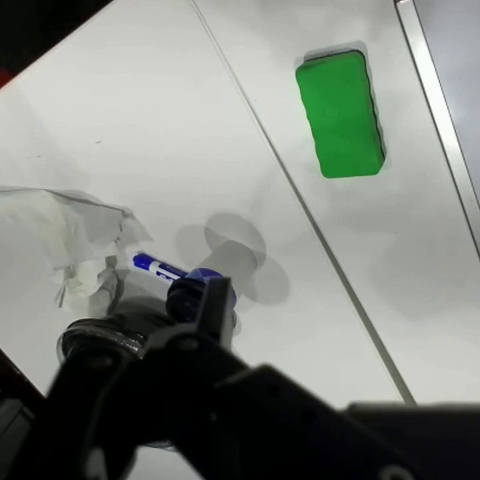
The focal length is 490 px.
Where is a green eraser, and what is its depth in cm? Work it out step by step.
Position in the image: (333, 79)
Endpoints: (327, 56), (352, 176)
Apparent span = √((352 − 327)² + (176 − 56)²) = 123 px
Real span ≈ 10.4 cm
Depth = focal length × real span / apparent span = 490 × 10.4 / 123 = 41.4 cm
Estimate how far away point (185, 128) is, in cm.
50.4
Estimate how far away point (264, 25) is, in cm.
40.5
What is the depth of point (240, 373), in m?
0.098
